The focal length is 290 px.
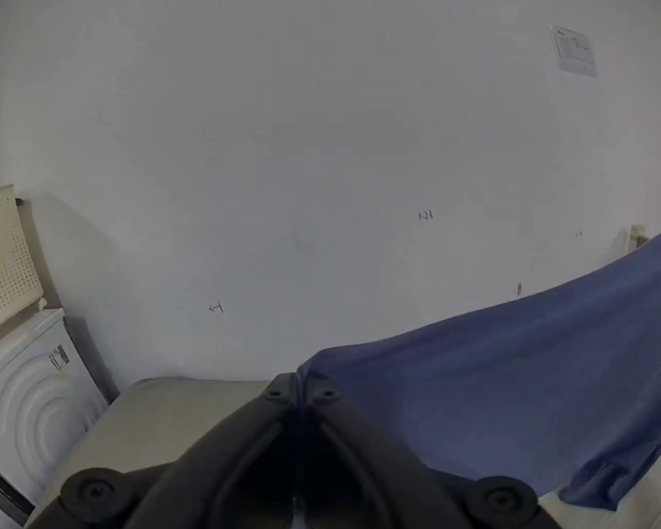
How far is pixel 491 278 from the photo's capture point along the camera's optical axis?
823 mm

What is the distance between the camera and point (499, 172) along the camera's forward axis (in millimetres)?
720

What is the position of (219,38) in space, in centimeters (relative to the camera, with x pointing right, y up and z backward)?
(-28.3, 60.6, -58.2)

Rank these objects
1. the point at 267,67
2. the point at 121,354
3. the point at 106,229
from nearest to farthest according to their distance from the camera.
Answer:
the point at 267,67 < the point at 106,229 < the point at 121,354

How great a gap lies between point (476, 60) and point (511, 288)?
2.287ft

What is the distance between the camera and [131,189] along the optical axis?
0.714 metres

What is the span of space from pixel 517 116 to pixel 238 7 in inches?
33.04

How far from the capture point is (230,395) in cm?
83.5

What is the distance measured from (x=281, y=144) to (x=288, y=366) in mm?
675

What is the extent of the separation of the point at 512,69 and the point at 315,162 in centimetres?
65.8

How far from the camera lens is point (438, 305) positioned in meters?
0.844

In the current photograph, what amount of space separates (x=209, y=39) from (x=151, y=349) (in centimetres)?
103.6

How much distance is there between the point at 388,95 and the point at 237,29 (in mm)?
442

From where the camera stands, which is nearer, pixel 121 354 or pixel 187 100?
pixel 187 100

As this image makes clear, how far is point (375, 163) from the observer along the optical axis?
711 millimetres

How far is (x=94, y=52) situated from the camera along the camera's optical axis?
0.547m

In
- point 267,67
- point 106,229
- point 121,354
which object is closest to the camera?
point 267,67

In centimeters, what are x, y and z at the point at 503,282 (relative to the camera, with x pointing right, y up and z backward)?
(55.2, -5.9, -82.9)

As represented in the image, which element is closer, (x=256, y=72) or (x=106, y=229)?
(x=256, y=72)

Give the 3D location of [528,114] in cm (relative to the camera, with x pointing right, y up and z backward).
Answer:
(59.7, 43.2, -66.0)

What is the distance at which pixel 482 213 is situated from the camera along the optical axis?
75.8cm

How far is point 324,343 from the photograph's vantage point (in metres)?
0.879
